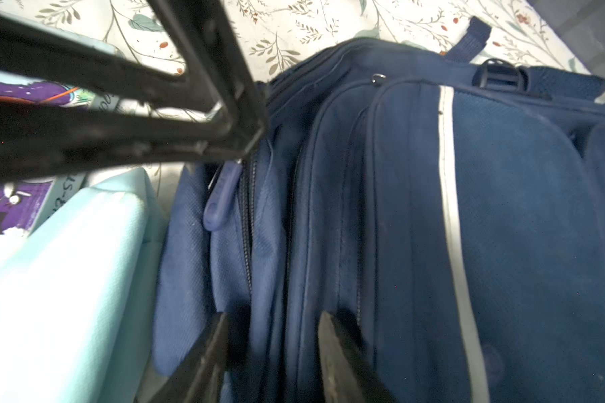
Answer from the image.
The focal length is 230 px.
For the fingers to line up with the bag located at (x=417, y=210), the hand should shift 3.0 inches right.
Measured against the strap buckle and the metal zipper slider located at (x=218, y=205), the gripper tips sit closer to the metal zipper slider.
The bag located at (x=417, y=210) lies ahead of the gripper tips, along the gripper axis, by 1.6 inches.
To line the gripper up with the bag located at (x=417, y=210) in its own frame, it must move 1.1 inches up.
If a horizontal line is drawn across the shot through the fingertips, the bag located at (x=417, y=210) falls above it.
